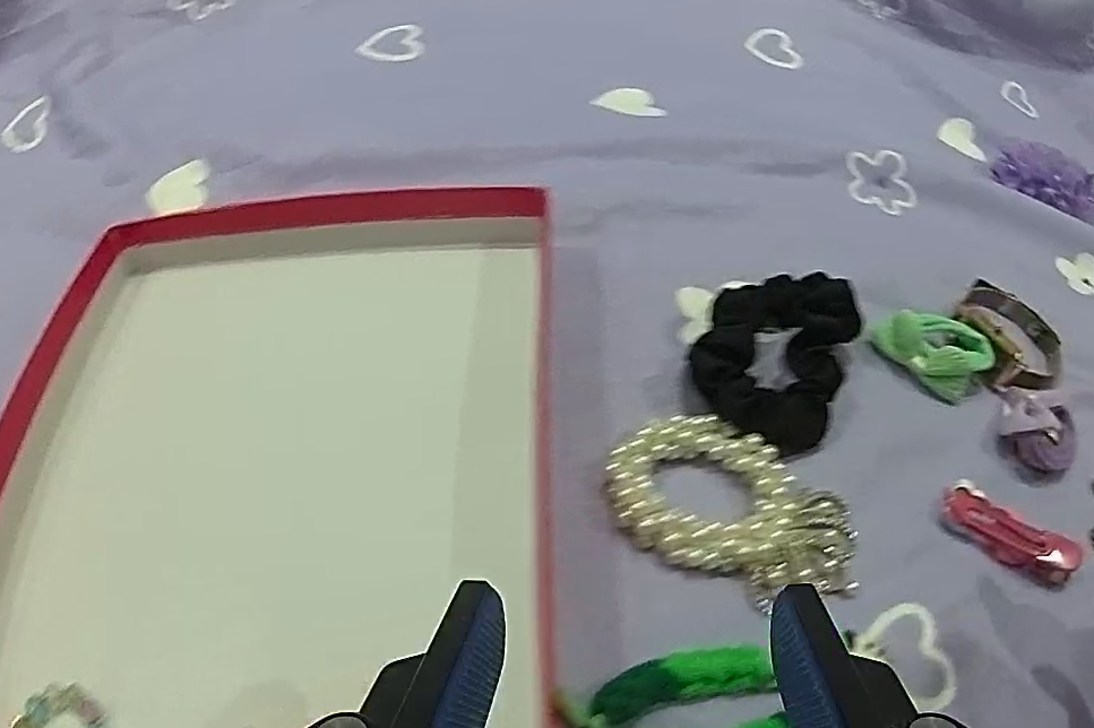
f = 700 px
Input: Is the width of the black scrunchie located at (816, 304) above 2.6 cm? Answer yes or no.
Output: Yes
Input: Estimate how far from the lens the shallow red-rimmed tray located at (275, 422) is. Give it in cm.
Output: 22.7
